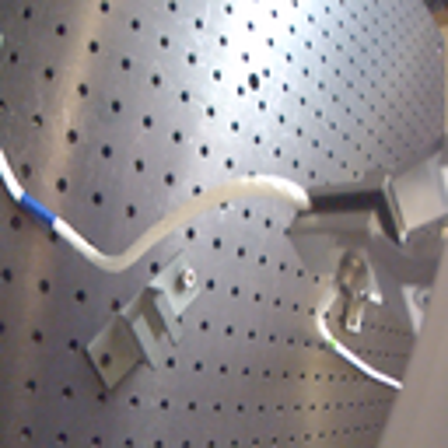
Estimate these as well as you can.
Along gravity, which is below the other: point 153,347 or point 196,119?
point 196,119
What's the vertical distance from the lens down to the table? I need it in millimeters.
237
